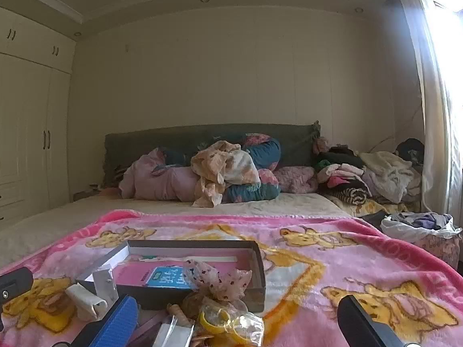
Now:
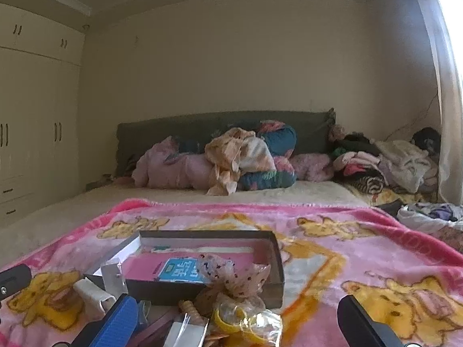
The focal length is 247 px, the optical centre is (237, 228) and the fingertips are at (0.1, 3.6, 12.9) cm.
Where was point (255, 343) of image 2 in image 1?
[239, 343]
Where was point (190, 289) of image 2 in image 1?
[177, 294]
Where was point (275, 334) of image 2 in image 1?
[257, 335]
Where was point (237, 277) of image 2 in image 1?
[221, 282]
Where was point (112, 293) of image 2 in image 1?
[103, 298]
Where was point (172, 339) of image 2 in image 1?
[160, 339]
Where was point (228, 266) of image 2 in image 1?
[213, 272]
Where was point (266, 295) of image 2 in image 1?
[249, 299]
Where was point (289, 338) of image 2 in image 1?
[270, 338]
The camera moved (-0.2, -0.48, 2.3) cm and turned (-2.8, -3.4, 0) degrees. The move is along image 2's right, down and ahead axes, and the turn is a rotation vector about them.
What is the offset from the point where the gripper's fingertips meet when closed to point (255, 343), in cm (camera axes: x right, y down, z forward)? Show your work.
Match in image 1: (239, 343)
Lens distortion: significant, but it mostly cancels in the depth
With the camera's turn undone = (239, 343) rotated by (2.8, 3.4, 0) degrees = (253, 329)
Shift in y = 329 - 343 = -14 px
Pixels from centre = 329 - 228 = 101 px
Depth = (focal length × move down - pixels from centre × move ahead) / shift = (247 × (-0.48) - 101 × 2.3) / (-14) = (-118.56 - 232.3) / (-14) = -350.86 / (-14) = 25.1 cm
Right of the camera ≈ 2.0 cm
Down from the camera ≈ 12.6 cm
From the fingertips = (right, down, depth) - fingertips = (2.0, 12.6, 25.1) - (0.1, 3.6, 12.9) = (1.9, 9.0, 12.2) cm
Would the fingertips close on that exact spot? no
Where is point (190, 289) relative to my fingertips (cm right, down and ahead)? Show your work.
Match in image 1: (177, 294)
Lens distortion: small
With the camera's turn undone = (177, 294) rotated by (2.8, 3.4, 0) degrees = (193, 280)
Shift in y = 280 - 289 = -9 px, too small to triangulate
Depth ≈ 30.8 cm
Right of the camera ≈ -6.1 cm
Down from the camera ≈ 7.9 cm
From the fingertips = (right, down, depth) - fingertips = (-6.1, 7.9, 30.8) - (0.1, 3.6, 12.9) = (-6.2, 4.3, 17.9) cm
Would the fingertips close on that exact spot? no
